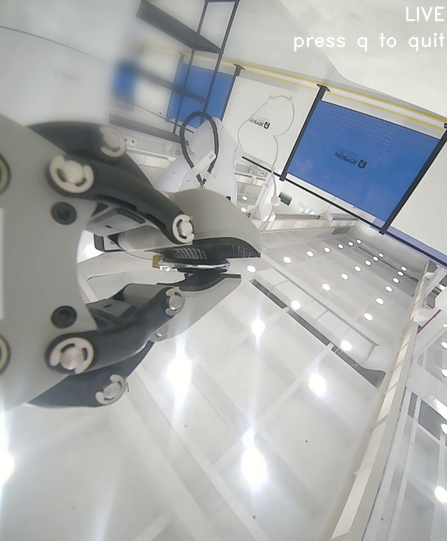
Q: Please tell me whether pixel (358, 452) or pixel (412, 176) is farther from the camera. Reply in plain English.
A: Pixel (358, 452) lies farther out.
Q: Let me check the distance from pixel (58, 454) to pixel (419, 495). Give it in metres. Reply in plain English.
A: roughly 8.74 m
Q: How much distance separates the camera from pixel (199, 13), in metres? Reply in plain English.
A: Somewhere near 2.31 m.
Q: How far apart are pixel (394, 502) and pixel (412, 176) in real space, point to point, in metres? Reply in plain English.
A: Best guess: 7.58 m.
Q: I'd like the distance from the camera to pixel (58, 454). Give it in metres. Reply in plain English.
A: I'd estimate 4.87 m.
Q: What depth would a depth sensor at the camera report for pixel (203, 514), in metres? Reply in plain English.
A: Close to 4.70 m.
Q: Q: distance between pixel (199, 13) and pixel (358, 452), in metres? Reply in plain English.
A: About 9.01 m, straight-line.
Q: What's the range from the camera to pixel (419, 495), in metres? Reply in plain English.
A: That's 5.53 m.
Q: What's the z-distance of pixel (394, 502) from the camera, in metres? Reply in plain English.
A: Looks like 5.30 m.
